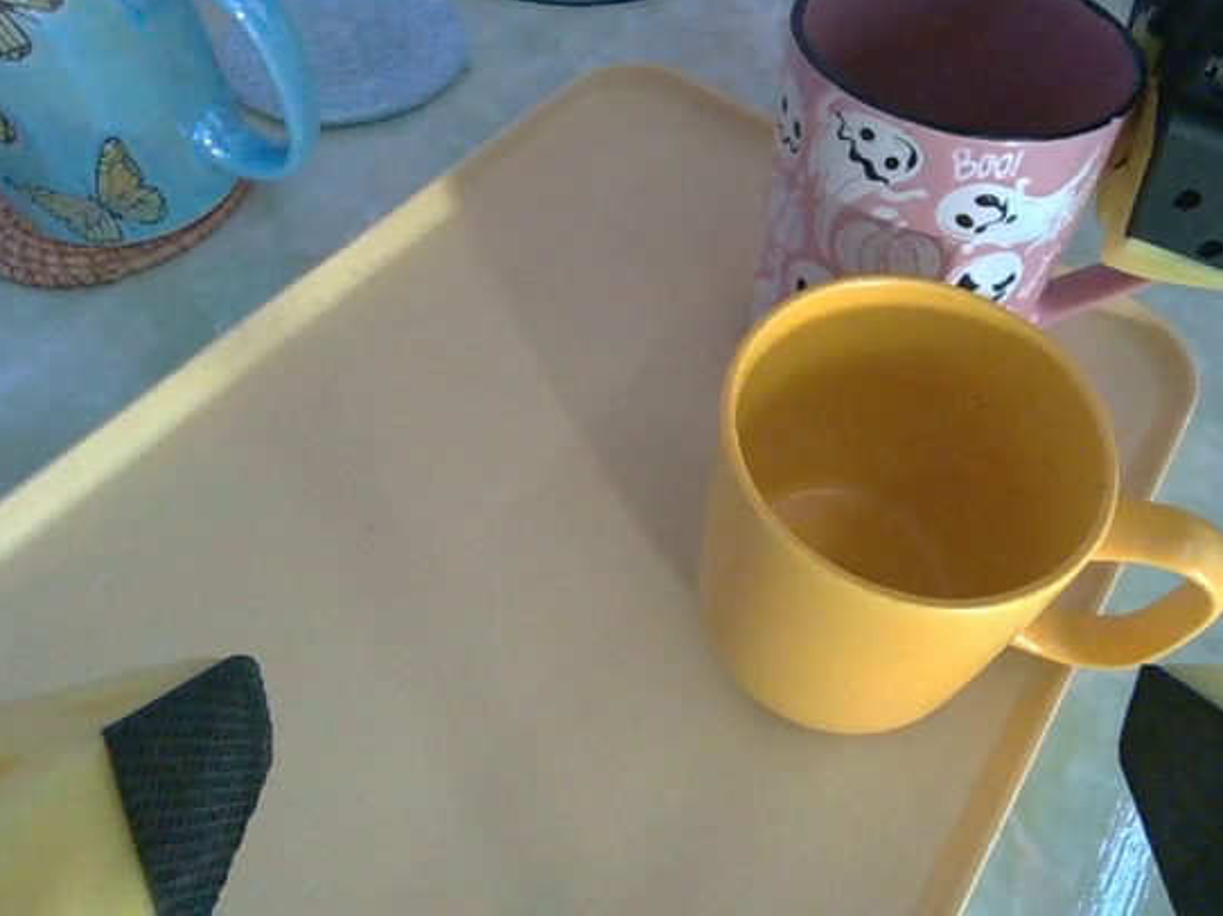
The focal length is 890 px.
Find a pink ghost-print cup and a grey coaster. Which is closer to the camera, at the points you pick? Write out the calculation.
Pink ghost-print cup: at (885, 170), depth ~ 20.3 cm
Grey coaster: at (382, 41), depth ~ 39.7 cm
Comparison: 20.3 < 39.7
Answer: pink ghost-print cup
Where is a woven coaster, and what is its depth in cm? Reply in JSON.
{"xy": [1, 240], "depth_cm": 32.0}
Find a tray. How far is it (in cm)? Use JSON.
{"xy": [418, 488], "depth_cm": 27.3}
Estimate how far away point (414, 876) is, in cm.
21.4
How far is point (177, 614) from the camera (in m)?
0.247
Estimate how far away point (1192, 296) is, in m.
0.339
